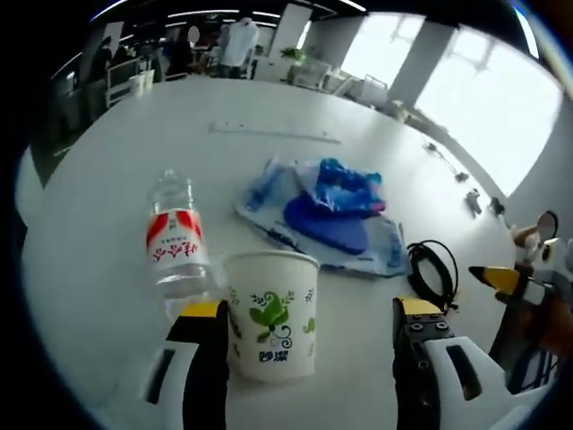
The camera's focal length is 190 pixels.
Q: How far away does point x=252, y=309 sit from the point where this was shot? Round it. Answer in a sentence.
A: From where the picture was taken, point x=252, y=309 is about 0.10 metres away.
Q: How far from the camera would you say point x=421, y=138 is? Round it. Answer in a sentence.
A: The distance between the lens and point x=421, y=138 is 1.01 metres.
Q: Is point x=288, y=229 more than 0.09 metres from where the picture was taken? Answer yes or no.
A: Yes.
Q: What's the camera depth reading for point x=295, y=185? Round it. Answer in a sentence.
A: In this image, the depth of point x=295, y=185 is roughly 0.24 metres.
Q: Which sits further from the lens, point x=209, y=317 or point x=217, y=145? Answer in a sentence.
A: Between point x=217, y=145 and point x=209, y=317, the more distant from the lens is point x=217, y=145.
Q: How far back from the lens is point x=410, y=322? Round it. Answer in a sentence.
A: By my estimate, point x=410, y=322 is 0.07 metres from the camera.
Q: For the log: distance between point x=295, y=185 and point x=209, y=317? Round it. Answer in a sentence.
A: Point x=295, y=185 and point x=209, y=317 sit about 0.19 metres from each other.
